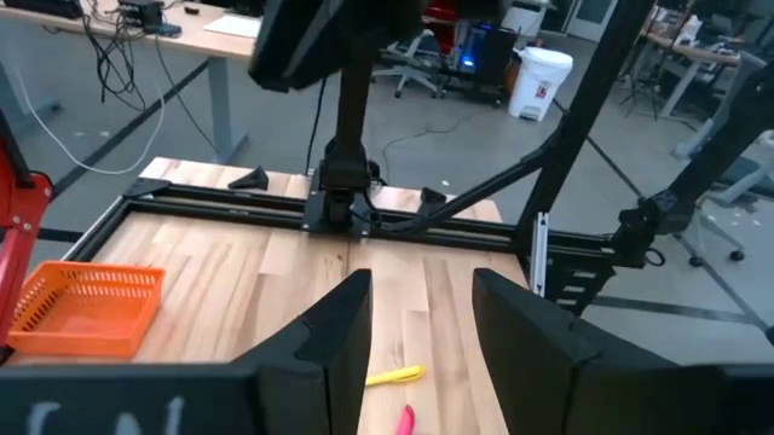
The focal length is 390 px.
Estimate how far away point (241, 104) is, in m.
3.15
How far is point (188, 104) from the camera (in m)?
2.92
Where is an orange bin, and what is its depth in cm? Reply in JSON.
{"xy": [85, 309], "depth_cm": 52.2}
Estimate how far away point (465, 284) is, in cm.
69.8
